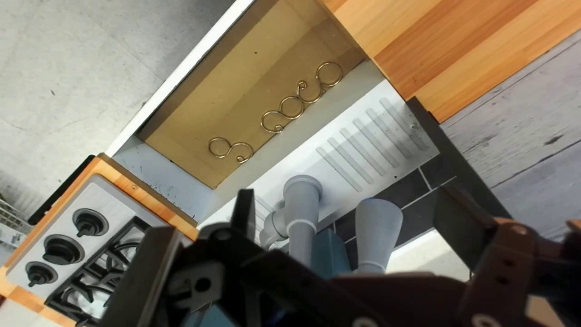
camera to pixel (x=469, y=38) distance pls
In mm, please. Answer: Around 313 millimeters
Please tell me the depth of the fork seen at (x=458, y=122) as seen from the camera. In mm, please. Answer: I'd need a view that shows the fork, and this one doesn't.
